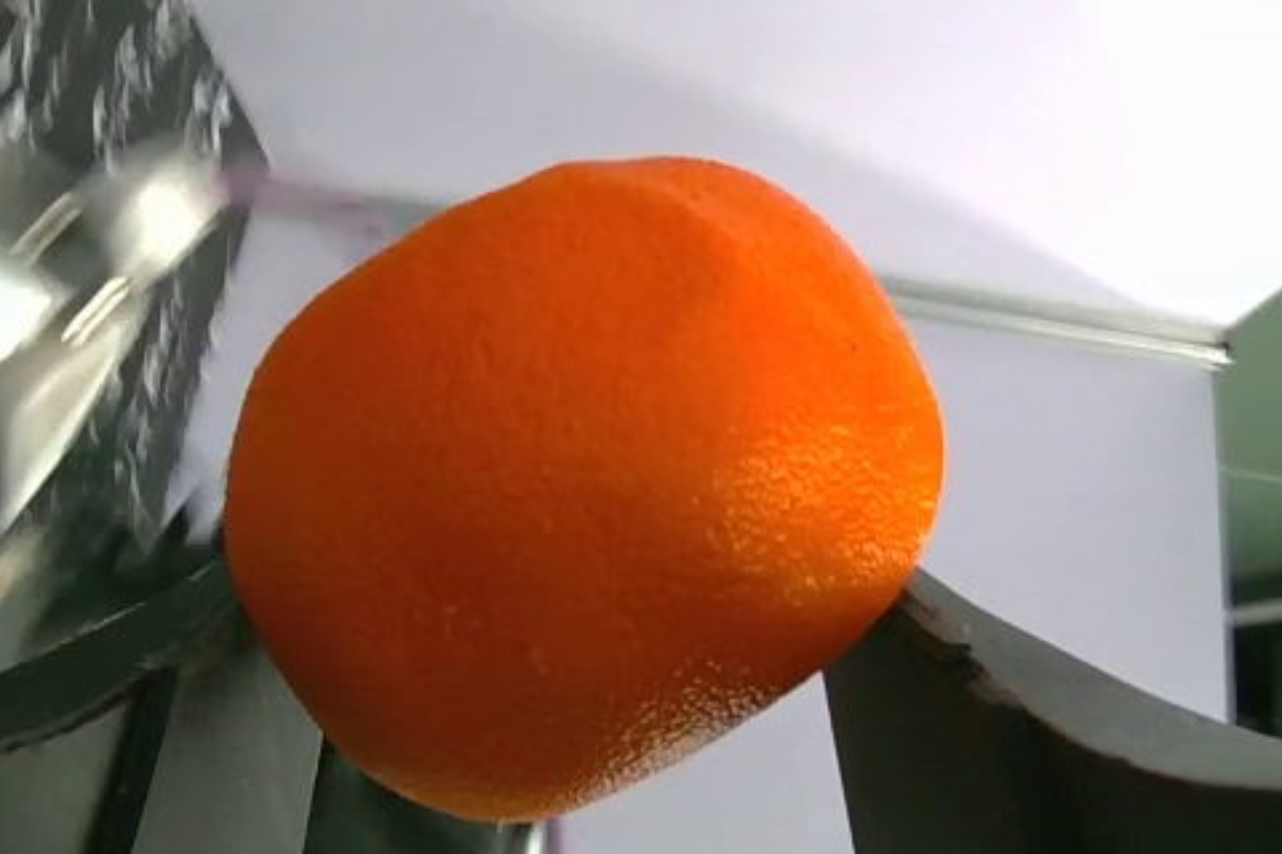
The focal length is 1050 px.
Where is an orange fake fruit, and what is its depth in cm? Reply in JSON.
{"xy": [583, 471], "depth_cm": 9.2}
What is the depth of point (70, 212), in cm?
19.8
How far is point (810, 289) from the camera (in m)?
0.099
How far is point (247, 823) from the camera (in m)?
0.104
